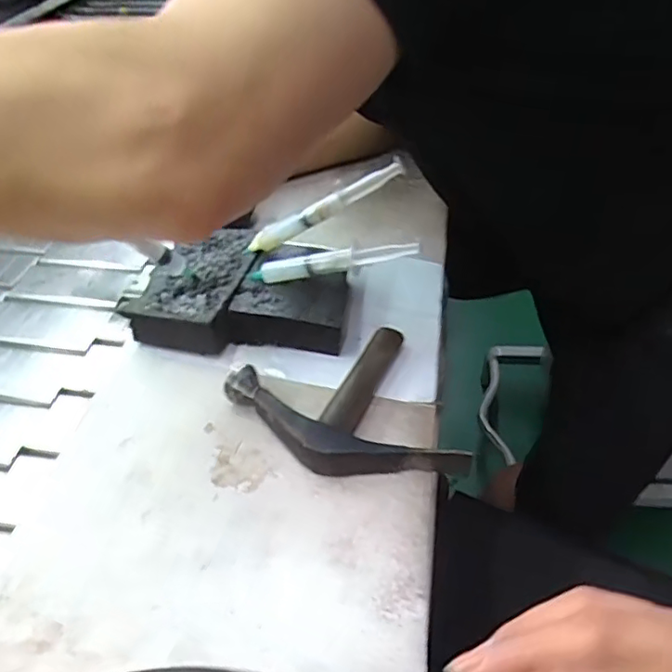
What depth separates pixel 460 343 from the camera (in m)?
1.317

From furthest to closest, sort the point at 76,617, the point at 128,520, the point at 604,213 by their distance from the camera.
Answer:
the point at 604,213, the point at 128,520, the point at 76,617

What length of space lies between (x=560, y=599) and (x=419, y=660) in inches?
3.95

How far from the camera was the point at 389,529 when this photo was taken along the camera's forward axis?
34.9 cm

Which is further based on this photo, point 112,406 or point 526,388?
point 526,388

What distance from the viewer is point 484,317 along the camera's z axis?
4.162 feet

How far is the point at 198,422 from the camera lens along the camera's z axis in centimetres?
41.3

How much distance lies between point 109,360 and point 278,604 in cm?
30.3

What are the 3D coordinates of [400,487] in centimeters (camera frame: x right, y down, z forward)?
(4.1, 9.6, 37.2)

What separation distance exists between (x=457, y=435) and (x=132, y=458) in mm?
867

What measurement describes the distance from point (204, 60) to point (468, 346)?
114.7cm

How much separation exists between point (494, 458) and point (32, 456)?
0.900 m

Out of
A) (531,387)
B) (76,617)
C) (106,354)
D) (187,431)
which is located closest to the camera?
(76,617)

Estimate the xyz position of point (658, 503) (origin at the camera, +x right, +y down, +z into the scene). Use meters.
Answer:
(0.590, 0.306, 1.072)

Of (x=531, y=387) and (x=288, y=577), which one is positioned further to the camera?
(x=531, y=387)

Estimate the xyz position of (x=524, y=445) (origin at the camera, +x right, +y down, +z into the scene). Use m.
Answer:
(0.426, 0.246, 1.322)

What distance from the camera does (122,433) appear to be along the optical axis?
0.410m

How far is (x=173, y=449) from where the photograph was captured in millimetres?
397

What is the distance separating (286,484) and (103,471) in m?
0.122

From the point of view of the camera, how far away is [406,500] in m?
0.364

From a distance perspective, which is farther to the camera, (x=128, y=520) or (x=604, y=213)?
(x=604, y=213)

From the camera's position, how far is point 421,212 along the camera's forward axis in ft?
1.994

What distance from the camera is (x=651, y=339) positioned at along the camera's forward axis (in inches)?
26.07
